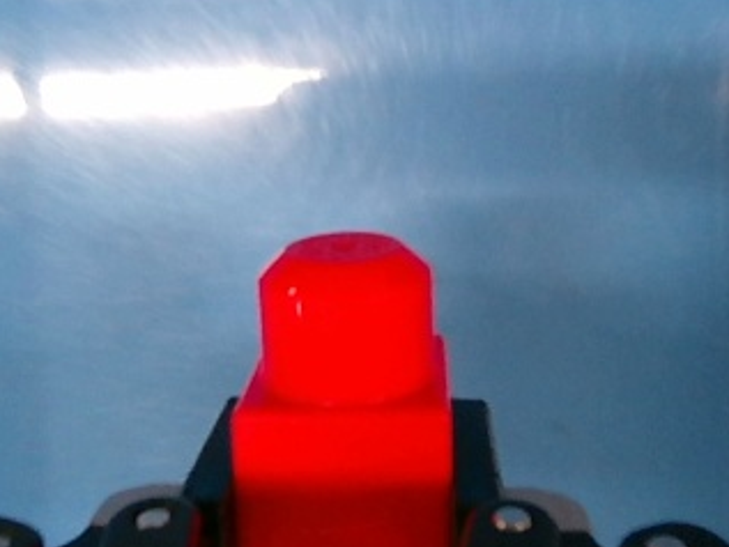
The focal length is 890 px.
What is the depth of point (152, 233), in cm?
22.1
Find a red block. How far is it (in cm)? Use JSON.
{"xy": [343, 421], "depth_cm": 12.5}
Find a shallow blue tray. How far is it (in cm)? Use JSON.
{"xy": [610, 47], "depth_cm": 21.7}
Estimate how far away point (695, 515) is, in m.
0.223
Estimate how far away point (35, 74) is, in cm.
21.9
